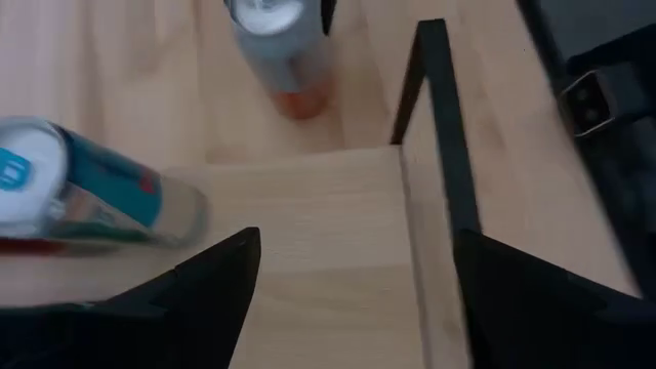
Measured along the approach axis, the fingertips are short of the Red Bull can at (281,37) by 14 cm.
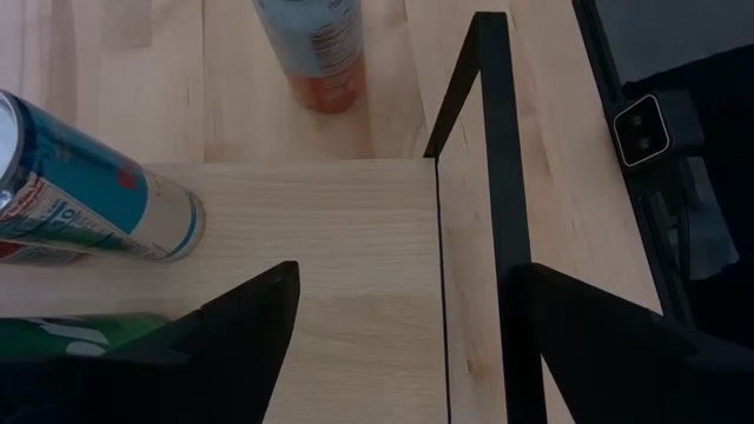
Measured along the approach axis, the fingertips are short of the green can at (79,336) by 3 cm.
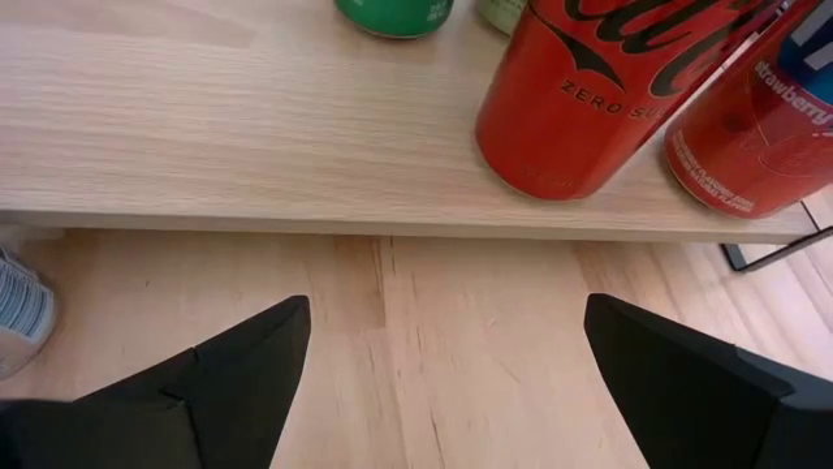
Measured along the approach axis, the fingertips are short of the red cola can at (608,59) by 4 cm.
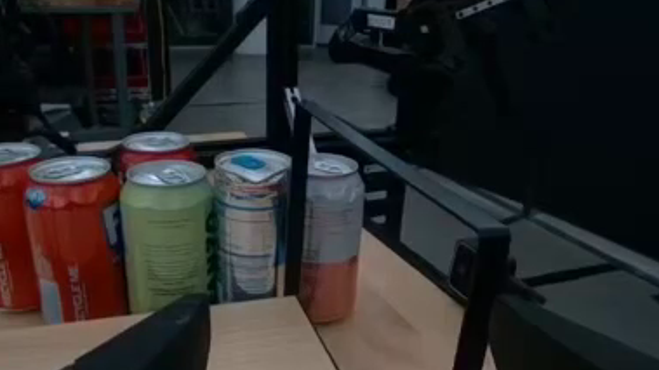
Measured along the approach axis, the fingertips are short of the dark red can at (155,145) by 36 cm.
